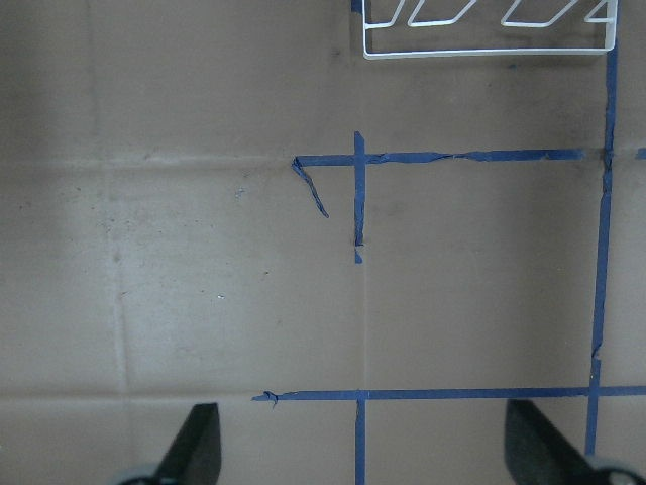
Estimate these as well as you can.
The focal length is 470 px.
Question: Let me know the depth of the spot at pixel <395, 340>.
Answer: Approx. 48.1 centimetres

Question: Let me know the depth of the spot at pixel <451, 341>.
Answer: Approx. 48.0 centimetres

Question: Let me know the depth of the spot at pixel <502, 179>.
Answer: Approx. 45.8 centimetres

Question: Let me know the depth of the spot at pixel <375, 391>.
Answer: Approx. 48.8 centimetres

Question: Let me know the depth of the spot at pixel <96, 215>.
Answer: Approx. 46.9 centimetres

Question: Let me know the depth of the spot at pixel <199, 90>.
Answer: Approx. 45.1 centimetres

